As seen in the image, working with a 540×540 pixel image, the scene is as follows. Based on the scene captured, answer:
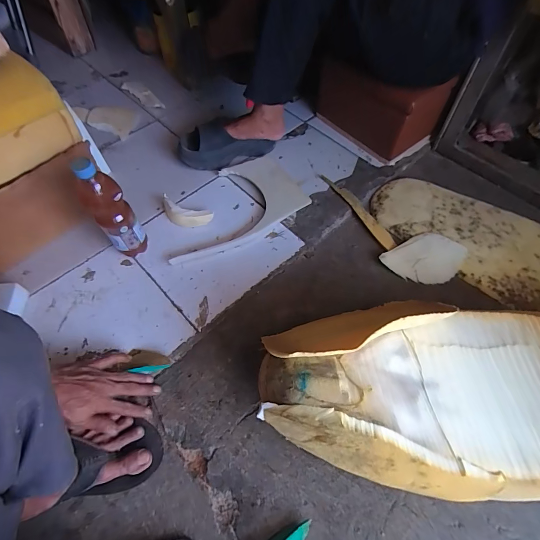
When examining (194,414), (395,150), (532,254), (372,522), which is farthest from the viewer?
(395,150)

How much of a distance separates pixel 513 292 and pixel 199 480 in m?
0.667

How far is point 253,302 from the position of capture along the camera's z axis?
2.194ft

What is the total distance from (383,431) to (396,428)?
0.068 ft

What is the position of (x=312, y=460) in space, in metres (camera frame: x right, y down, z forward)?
(0.066, 0.299, 0.525)

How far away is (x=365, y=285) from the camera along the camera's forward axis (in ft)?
2.293

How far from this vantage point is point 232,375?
0.601 metres

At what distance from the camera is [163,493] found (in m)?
0.507

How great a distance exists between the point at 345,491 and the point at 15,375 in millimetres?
475

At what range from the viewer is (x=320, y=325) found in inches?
21.85

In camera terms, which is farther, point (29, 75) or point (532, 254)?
point (532, 254)

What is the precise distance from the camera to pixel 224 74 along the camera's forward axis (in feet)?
2.752

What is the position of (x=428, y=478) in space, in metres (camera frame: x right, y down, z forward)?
(0.202, 0.267, 0.428)

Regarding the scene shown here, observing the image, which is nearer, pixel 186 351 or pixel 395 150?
pixel 186 351

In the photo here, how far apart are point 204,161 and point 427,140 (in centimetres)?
59.0

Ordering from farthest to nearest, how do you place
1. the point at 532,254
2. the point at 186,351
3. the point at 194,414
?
the point at 532,254 > the point at 186,351 > the point at 194,414

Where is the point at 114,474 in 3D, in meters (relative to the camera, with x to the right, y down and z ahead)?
(-0.229, 0.302, 0.494)

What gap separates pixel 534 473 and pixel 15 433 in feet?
1.880

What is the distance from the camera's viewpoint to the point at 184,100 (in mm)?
954

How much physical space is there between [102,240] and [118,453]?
0.417m

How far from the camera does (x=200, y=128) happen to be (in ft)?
2.597

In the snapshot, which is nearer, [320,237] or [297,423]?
[297,423]

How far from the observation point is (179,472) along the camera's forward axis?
52.2 centimetres
